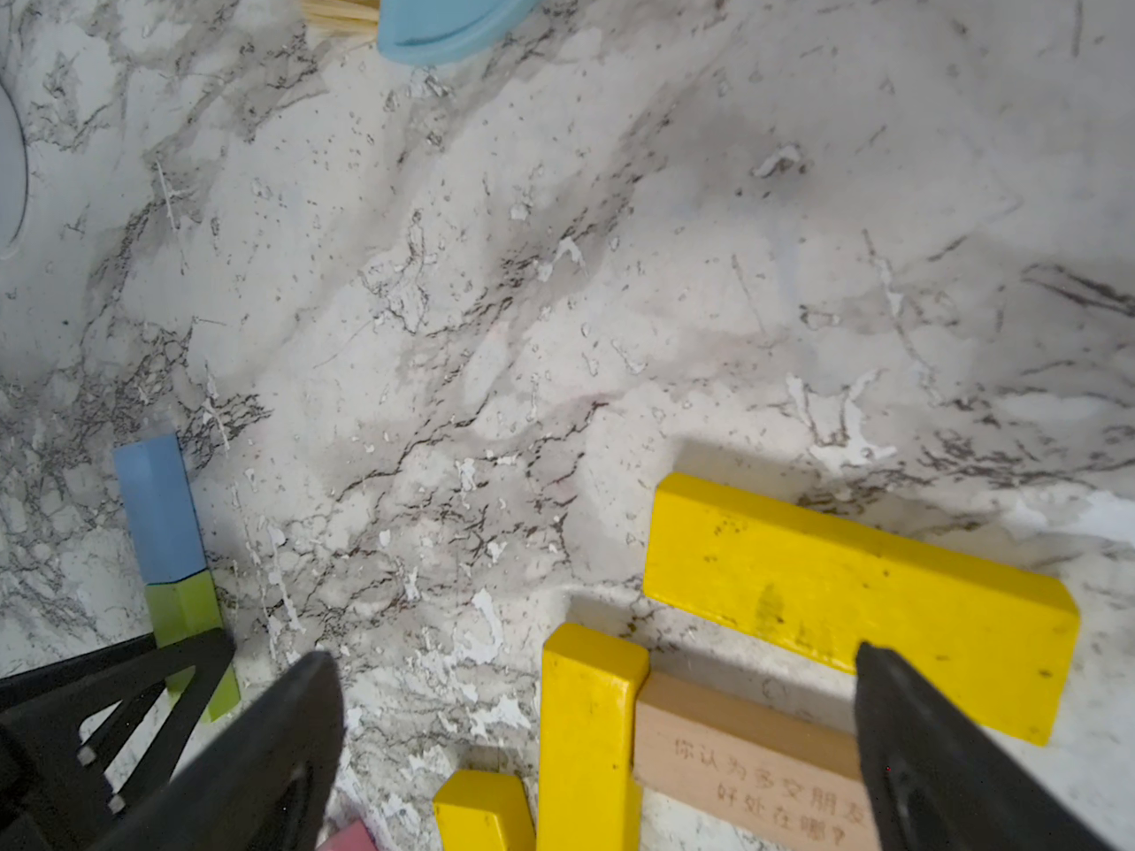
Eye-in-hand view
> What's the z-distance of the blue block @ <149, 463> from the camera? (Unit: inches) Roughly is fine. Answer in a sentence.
The blue block @ <149, 463> appears at a camera distance of 10 in.
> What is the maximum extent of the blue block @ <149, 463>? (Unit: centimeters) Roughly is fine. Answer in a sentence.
The actual length of the blue block @ <149, 463> is close to 6 cm.
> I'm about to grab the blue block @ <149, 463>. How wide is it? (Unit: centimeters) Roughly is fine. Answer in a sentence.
A grasp on the blue block @ <149, 463> requires a jaw opening of about 3 cm.
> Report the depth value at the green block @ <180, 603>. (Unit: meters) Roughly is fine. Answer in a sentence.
The green block @ <180, 603> lies at roughly 0.26 m from the camera.
